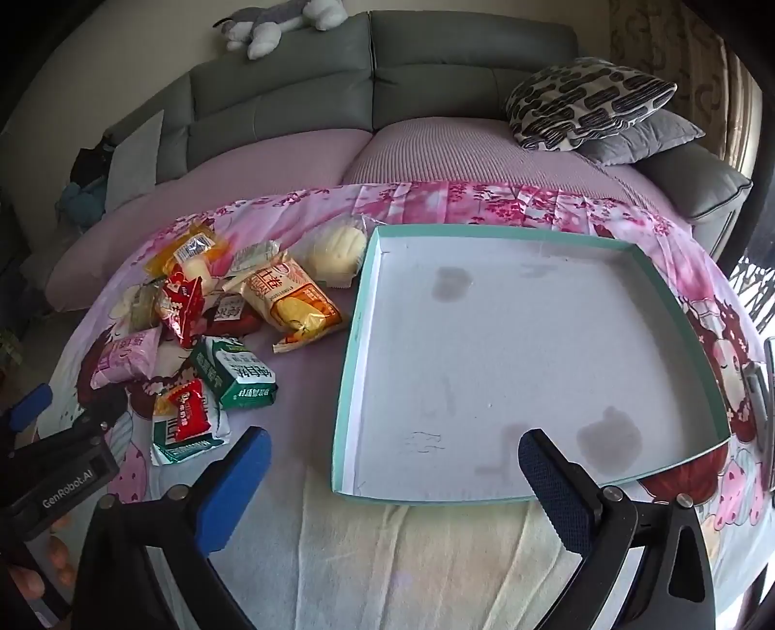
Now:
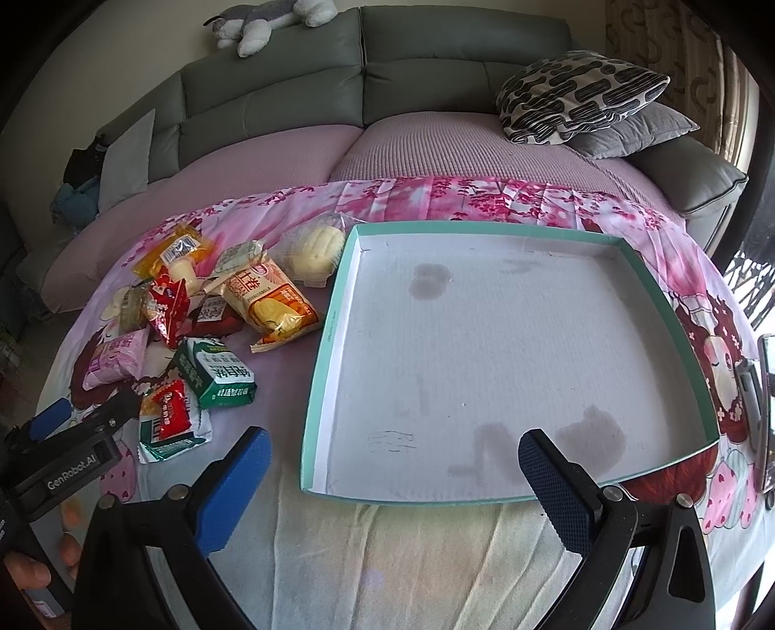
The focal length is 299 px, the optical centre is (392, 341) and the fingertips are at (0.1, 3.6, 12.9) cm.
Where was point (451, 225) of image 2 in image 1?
[469, 228]
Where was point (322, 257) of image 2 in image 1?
[345, 257]
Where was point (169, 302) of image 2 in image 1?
[184, 301]
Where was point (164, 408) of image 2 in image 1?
[181, 408]
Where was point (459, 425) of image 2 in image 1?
[485, 425]
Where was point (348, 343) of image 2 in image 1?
[372, 345]
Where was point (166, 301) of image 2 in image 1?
[181, 299]
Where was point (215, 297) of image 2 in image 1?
[233, 296]
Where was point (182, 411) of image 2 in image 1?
[200, 411]
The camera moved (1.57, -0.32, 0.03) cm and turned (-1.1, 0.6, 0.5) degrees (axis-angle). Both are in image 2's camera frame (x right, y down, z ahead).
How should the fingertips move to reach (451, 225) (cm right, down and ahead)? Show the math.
Match in image 1: (469, 228)
Lens distortion: too large to triangulate
Depth: about 26.3 cm
Right of the camera: about 5.5 cm
Down from the camera: about -11.0 cm
Offset = (right, down, depth) - fingertips = (5.5, -11.0, 26.3) - (0.1, 3.6, 12.9) = (5.4, -14.6, 13.4) cm
Between the fingers? no
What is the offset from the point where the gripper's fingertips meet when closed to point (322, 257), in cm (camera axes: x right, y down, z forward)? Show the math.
Match in image 1: (345, 257)
Lens distortion: small
With the camera's turn undone = (345, 257) rotated by (1.1, -0.6, -0.5) degrees = (341, 251)
Parallax in x = 341 - 322 = 19 px
Pixels from centre = 341 - 392 = -51 px
Depth = (focal length * move right - pixels from centre * move ahead) / parallax = (299 * 1.57 - (-51) * 0.03) / 19 = (469.43 - (-1.53)) / 19 = 470.96 / 19 = 24.8 cm
Right of the camera: about -6.1 cm
Down from the camera: about -7.4 cm
Offset = (right, down, depth) - fingertips = (-6.1, -7.4, 24.8) - (0.1, 3.6, 12.9) = (-6.2, -11.0, 11.9) cm
Between the fingers? no
